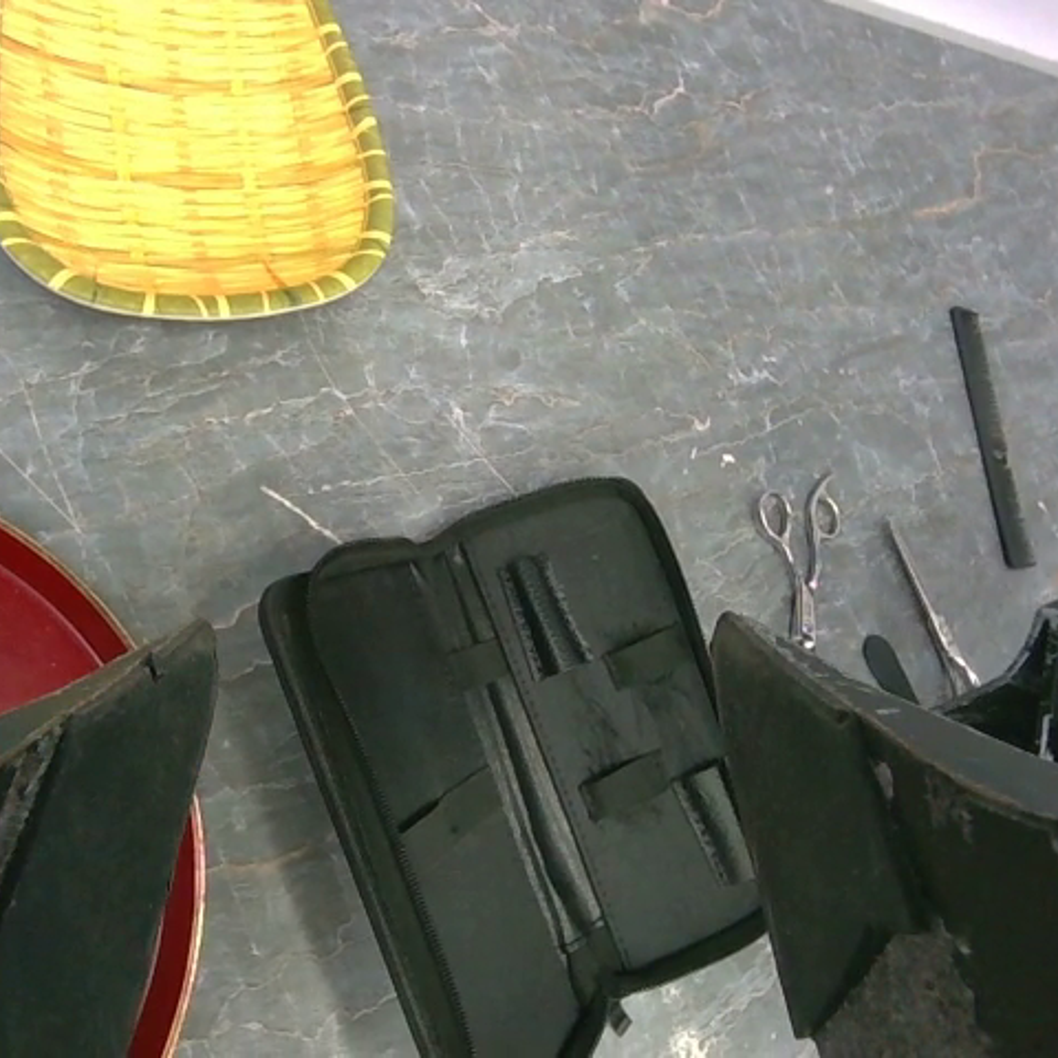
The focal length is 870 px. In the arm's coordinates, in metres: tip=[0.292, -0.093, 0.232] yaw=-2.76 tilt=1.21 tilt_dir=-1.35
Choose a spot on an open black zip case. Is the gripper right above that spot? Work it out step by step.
Open black zip case: pixel (525, 750)
Spot straight below the gripper: (258, 729)
Gap right in the image ≈ 0.115 m
Gap up in the image ≈ -0.006 m
Image right, in the arm's axes = (cos(yaw), sin(yaw)) = (cos(-2.76), sin(-2.76)) = (-0.928, -0.372)
Image up, in the arm's axes = (-sin(yaw), cos(yaw)) = (0.372, -0.928)
Move = gap right × image right + gap up × image up = 0.115 × (-0.928, -0.372) + (-0.006) × (0.372, -0.928) = (-0.109, -0.037) m
Goal = tip + move = (0.292, -0.093) + (-0.109, -0.037) = (0.183, -0.130) m
Length of the move = √((-0.109)² + (-0.037)²) = 0.115 m
Lined up (within 0.02 m)? 0.115 ≥ 0.02, so no
